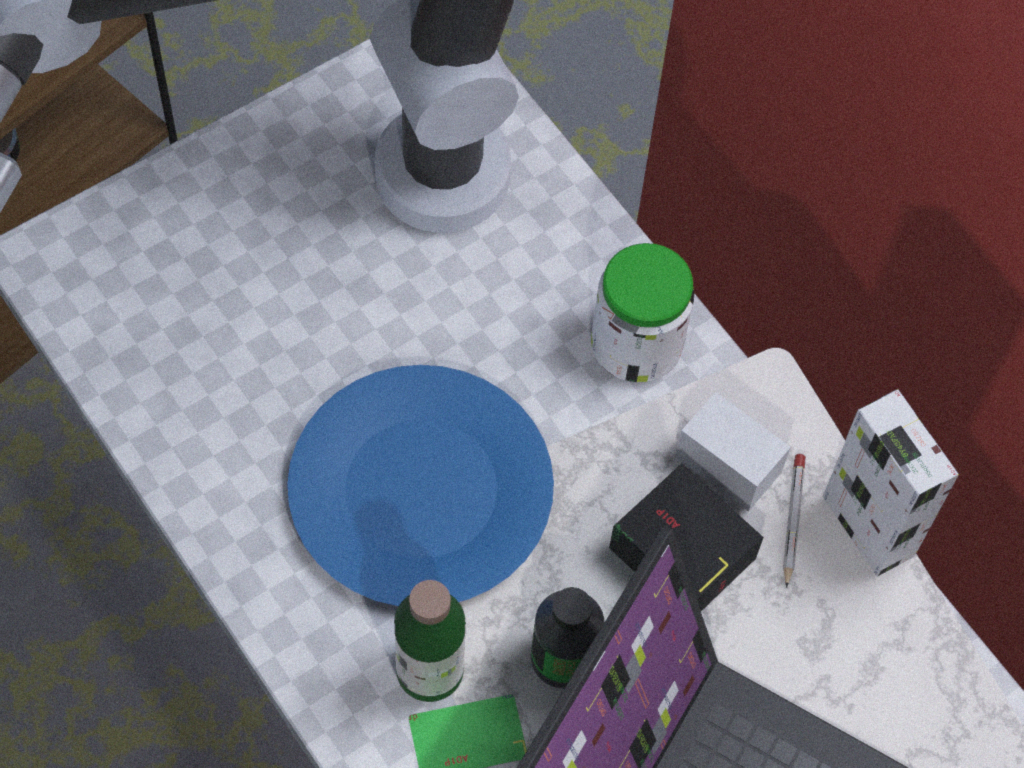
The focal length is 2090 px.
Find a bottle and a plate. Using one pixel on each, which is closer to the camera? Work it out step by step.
Bottle: at (429, 642), depth ≈ 155.8 cm
Plate: at (420, 483), depth ≈ 174.5 cm
Compare the depths: 155.8 < 174.5
Closer to the camera: bottle
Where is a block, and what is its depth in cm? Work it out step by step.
Location: (732, 451)
Edges: (690, 420), (772, 481)
Apparent size = √((772 − 690)² + (481 − 420)²) = 102 px
True size ≈ 8.3 cm
Depth = focal length × true size ÷ apparent size = 2090 × 8.3 ÷ 102 = 170.1 cm
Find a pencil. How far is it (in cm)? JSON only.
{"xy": [793, 516], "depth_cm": 173.8}
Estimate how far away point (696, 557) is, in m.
1.68
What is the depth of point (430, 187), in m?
1.84
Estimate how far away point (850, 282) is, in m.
2.27
